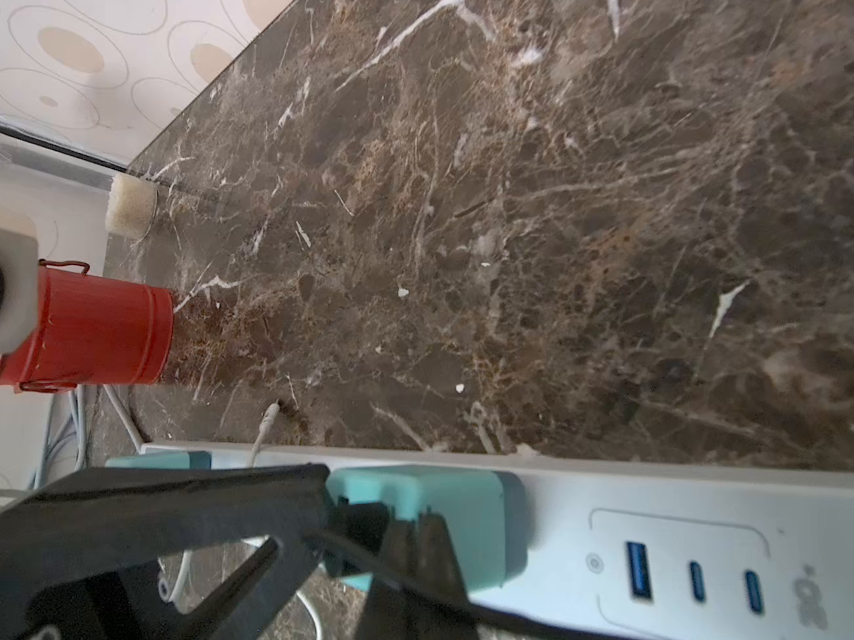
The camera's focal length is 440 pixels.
Is the teal charger seen at column 478, row 498 offset from the gripper's forward axis by at most 4.3 centimetres? Reply YES or NO.
=> YES
The teal charger seen at column 478, row 498 stays put; if you carried the power strip seen at column 845, row 578 there, would you move it right or left across the image?
=> left
Moving forward 5 centimetres, would the gripper's fingertips stop short of the teal charger seen at column 478, row 498? Reply YES or NO.
=> NO
